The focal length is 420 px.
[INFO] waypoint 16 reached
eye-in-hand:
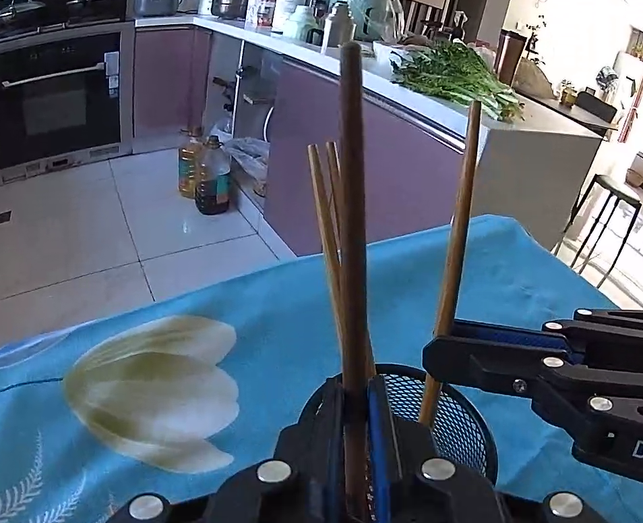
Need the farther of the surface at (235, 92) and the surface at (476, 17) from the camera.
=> the surface at (476, 17)
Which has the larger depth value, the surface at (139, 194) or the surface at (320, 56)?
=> the surface at (139, 194)
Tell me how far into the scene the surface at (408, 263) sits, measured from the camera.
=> around 41 centimeters
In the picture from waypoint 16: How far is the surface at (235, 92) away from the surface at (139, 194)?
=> around 68 centimeters
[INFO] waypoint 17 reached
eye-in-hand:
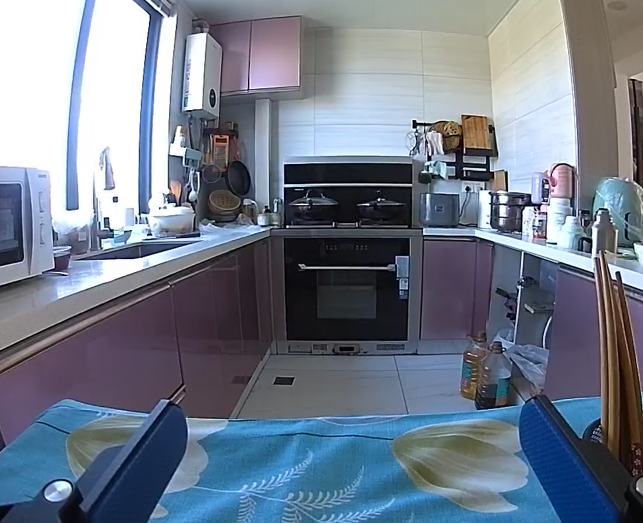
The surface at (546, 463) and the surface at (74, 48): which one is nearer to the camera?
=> the surface at (546, 463)
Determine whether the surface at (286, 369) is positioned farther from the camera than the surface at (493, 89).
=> no
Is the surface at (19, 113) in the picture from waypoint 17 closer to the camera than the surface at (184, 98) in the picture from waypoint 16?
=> yes
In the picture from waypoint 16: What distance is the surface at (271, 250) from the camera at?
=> around 166 centimeters
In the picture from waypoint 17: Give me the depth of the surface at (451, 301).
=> around 247 centimeters
